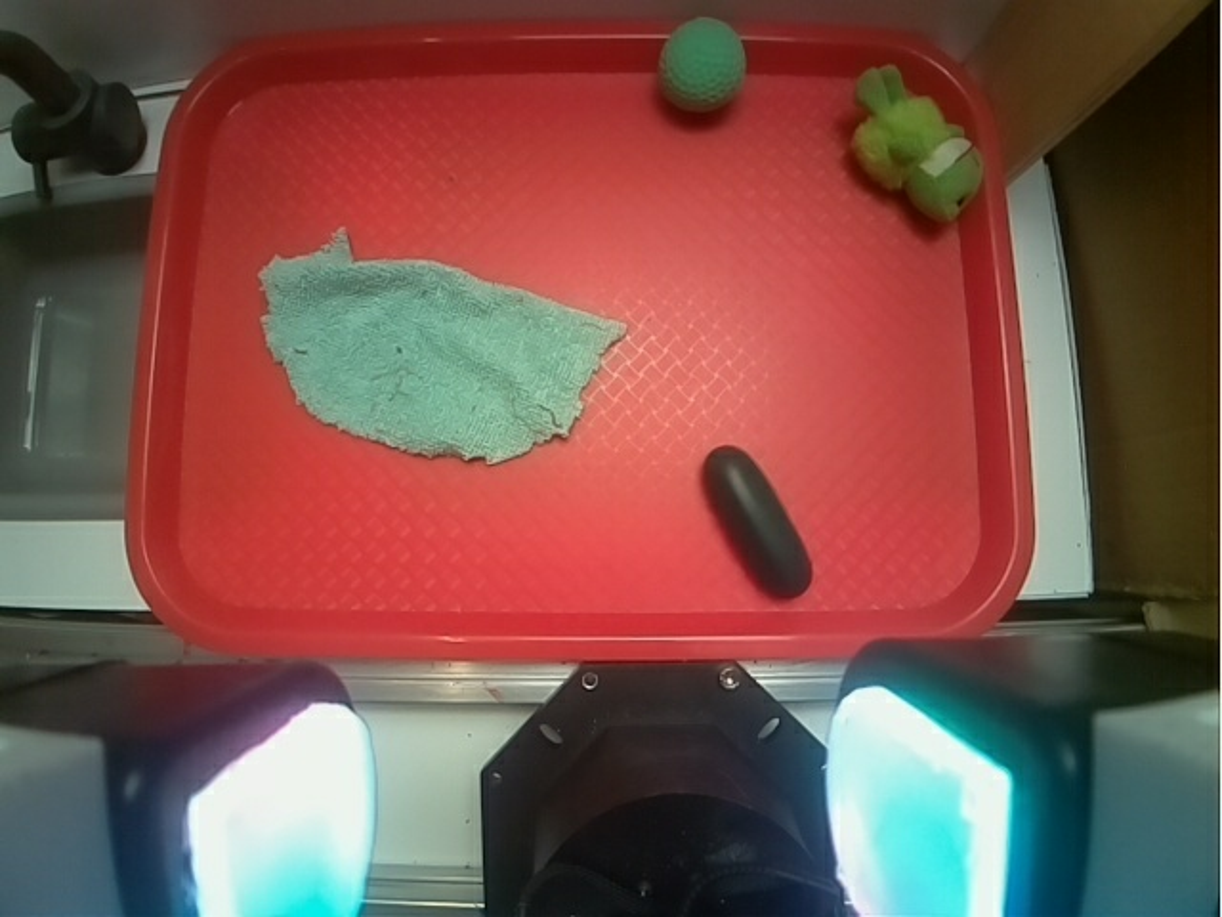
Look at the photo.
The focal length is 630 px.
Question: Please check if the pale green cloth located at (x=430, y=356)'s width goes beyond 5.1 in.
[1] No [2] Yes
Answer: 1

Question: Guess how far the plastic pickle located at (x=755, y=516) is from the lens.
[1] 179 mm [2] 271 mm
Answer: 2

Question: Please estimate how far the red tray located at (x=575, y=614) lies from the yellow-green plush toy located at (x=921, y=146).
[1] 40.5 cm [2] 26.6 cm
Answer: 2

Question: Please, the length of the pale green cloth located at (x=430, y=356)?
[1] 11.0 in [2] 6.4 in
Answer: 2

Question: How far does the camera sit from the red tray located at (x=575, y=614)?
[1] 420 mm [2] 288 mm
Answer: 2

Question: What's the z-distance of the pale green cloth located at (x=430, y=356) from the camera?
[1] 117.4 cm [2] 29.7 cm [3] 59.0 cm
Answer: 2

